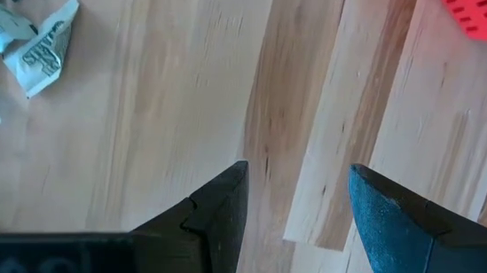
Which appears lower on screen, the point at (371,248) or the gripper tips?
The point at (371,248).

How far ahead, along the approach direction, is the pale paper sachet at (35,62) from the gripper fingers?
7.9 cm.

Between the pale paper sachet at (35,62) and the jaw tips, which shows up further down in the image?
The jaw tips.

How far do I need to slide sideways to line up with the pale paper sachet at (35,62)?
Left: 15.7 cm.

